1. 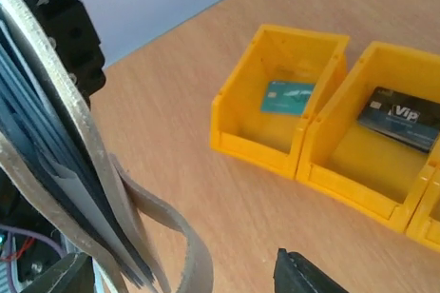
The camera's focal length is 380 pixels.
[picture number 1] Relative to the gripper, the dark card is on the right.
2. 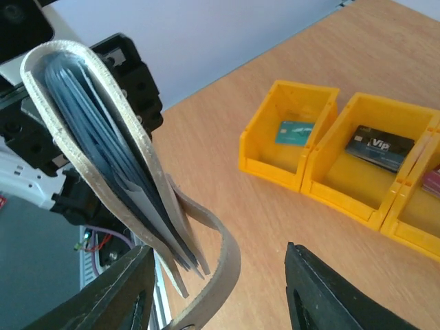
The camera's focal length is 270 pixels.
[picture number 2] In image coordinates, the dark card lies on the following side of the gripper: right.
